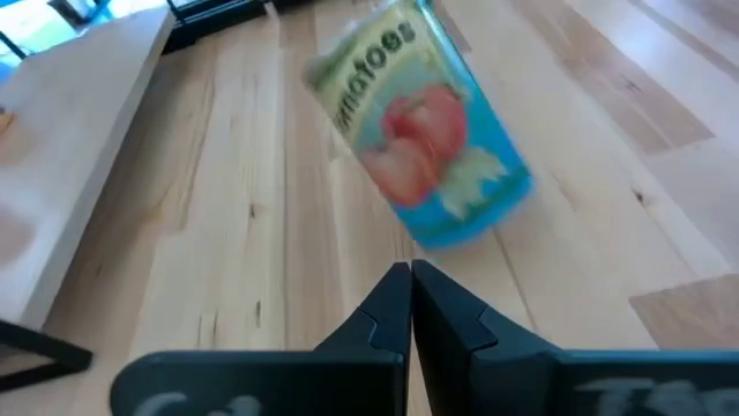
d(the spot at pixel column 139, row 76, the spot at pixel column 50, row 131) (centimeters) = 9
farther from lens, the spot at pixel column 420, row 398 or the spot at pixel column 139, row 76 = spot at pixel column 139, row 76
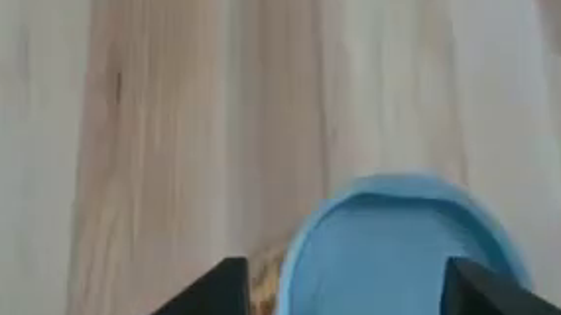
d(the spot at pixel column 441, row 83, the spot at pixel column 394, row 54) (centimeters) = 2
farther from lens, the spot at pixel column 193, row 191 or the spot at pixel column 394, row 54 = spot at pixel column 394, row 54
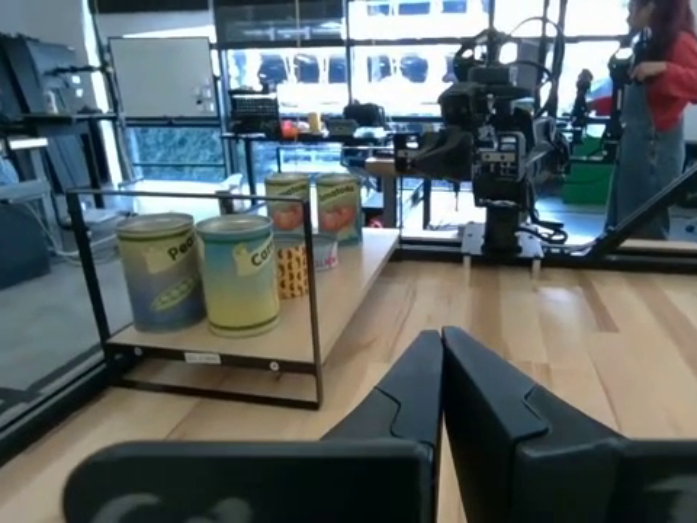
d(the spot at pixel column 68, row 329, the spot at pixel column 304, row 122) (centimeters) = 239
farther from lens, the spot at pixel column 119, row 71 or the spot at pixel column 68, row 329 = spot at pixel column 119, row 71
